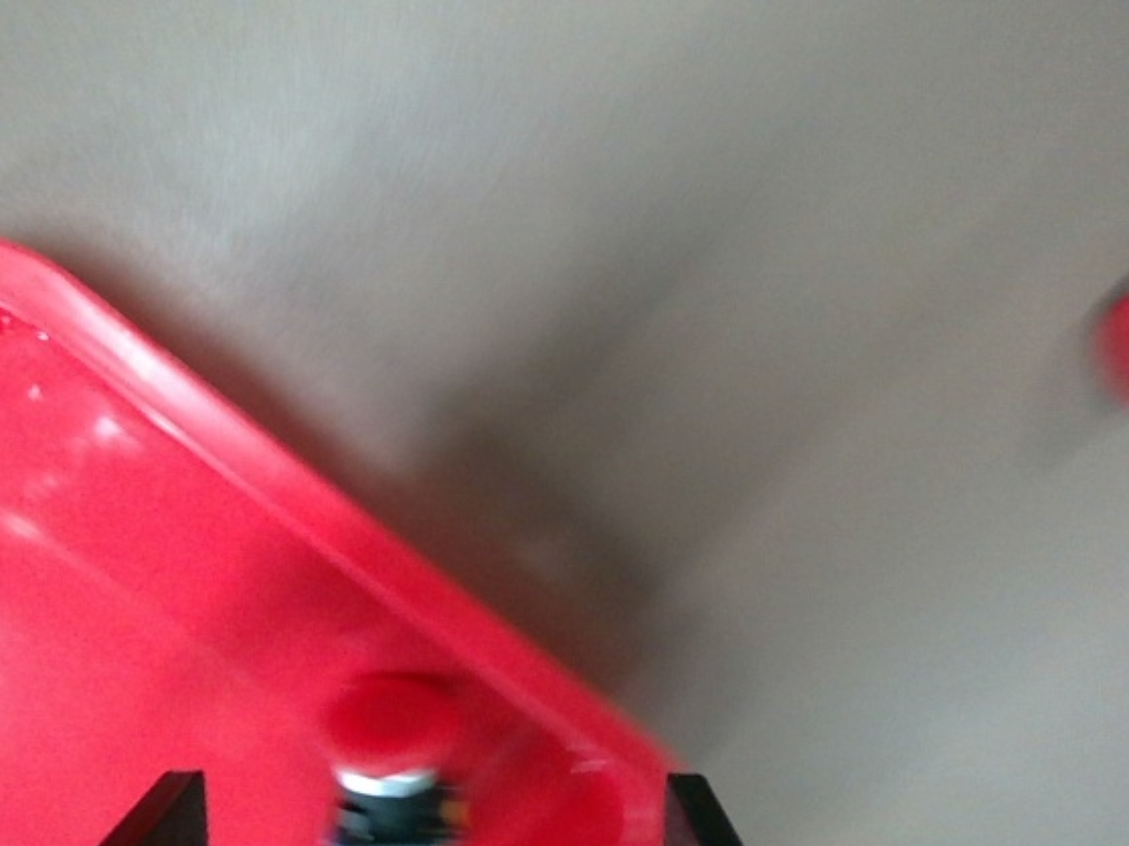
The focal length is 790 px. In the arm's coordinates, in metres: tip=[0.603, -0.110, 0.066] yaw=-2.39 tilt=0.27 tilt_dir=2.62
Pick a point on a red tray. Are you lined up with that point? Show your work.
Red tray: at (102, 587)
Going straight down, the gripper lands at: (432, 620)
Error right in the picture ≈ -0.093 m
Error up in the picture ≈ 0.016 m
Picture right, in the arm's axes = (cos(yaw), sin(yaw)) = (cos(-2.39), sin(-2.39)) = (-0.731, -0.683)
Picture up, in the arm's axes = (-sin(yaw), cos(yaw)) = (0.683, -0.731)
Move = error right × picture right + error up × picture up = -0.093 × (-0.731, -0.683) + 0.016 × (0.683, -0.731) = (0.079, 0.052) m
Goal = tip + move = (0.603, -0.110) + (0.079, 0.052) = (0.682, -0.058) m
Length of the move = √(0.079² + 0.052²) = 0.095 m
Lined up (within 0.02 m)? 0.095 ≥ 0.02, so no
